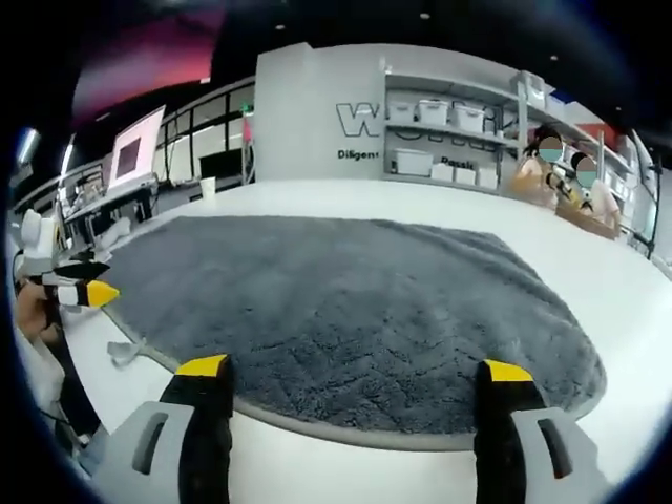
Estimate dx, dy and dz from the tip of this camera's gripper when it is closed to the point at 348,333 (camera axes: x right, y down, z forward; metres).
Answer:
(-0.011, -0.009, 0.010)

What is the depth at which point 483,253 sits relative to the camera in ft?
0.81

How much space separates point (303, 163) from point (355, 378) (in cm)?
298.5

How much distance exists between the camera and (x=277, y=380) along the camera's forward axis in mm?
102

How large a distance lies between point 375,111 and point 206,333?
9.452 ft

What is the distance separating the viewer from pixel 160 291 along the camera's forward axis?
0.548ft

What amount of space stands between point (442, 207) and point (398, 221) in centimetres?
22.2

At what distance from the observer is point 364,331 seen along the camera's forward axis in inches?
5.48

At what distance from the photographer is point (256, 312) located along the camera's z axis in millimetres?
154

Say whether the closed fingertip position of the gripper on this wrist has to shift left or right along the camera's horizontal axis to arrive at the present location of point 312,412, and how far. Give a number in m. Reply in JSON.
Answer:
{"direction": "left", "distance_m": 0.028}

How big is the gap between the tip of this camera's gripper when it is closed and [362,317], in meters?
0.03

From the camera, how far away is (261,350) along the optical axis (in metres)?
0.12

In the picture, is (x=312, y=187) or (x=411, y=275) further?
(x=312, y=187)

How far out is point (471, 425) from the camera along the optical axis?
7.2cm

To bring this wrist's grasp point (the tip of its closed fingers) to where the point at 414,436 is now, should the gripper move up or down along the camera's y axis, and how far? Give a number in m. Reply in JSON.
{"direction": "down", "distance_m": 0.023}

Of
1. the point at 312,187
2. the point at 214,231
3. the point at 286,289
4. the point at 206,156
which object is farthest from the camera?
the point at 206,156

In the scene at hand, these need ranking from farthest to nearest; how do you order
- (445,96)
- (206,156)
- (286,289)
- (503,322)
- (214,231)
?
(206,156)
(445,96)
(214,231)
(286,289)
(503,322)

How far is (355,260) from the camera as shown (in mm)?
233

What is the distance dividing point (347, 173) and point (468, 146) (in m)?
1.63

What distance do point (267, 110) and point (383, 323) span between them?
10.717ft

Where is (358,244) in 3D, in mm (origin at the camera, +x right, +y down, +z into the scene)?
(13, -21, 273)

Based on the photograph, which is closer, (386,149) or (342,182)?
(342,182)

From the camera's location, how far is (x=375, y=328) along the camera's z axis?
0.466 ft

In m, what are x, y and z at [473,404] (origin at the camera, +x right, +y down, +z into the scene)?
(0.064, 0.074, 0.083)

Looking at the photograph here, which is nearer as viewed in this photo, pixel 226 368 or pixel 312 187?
pixel 226 368

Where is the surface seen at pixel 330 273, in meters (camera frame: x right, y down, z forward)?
(-0.016, 0.012, 0.208)

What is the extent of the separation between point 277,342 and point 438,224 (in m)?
0.34
